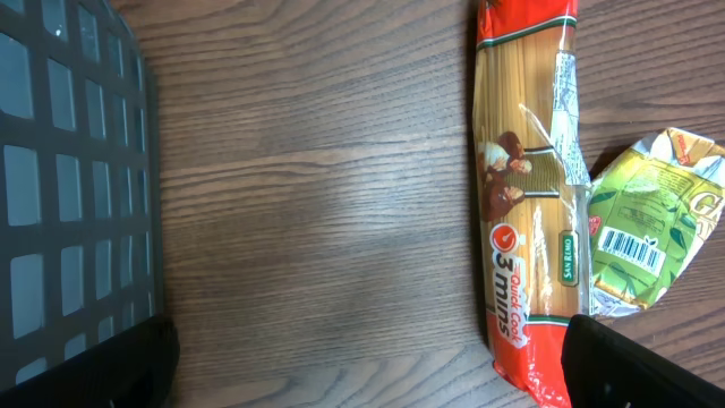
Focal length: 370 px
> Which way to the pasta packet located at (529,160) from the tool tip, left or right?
Right
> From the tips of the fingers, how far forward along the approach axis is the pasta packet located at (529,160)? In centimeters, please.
14.3 centimeters
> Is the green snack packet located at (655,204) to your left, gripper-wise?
No
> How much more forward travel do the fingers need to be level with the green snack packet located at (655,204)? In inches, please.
5.5 inches
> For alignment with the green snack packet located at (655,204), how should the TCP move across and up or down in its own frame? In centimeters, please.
Right by 18.8 centimeters; down by 3.1 centimeters
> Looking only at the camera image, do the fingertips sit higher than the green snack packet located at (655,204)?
No
